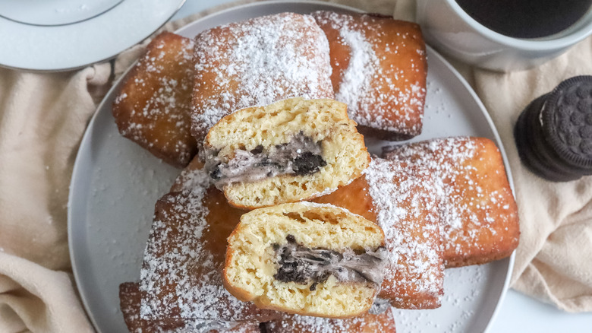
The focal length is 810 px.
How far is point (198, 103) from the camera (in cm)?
42.4
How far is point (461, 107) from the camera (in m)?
0.484
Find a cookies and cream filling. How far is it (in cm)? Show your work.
Location: (267, 162)
Edge pixels: (208, 171), (322, 151)
Apparent size = sqrt((322 - 208)^2 + (171 - 151)^2) = 116 px
Actual size ≈ 5.5 cm
Depth = focal length * actual size / apparent size = 810 * 5.5 / 116 = 38.4 cm
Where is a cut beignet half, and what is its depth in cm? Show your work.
Location: (284, 151)
Edge pixels: (206, 163), (363, 141)
Apparent size = sqrt((363 - 206)^2 + (163 - 141)^2) = 159 px
Actual size ≈ 7.5 cm
Depth = focal length * actual size / apparent size = 810 * 7.5 / 159 = 38.2 cm
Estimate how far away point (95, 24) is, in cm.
47.1
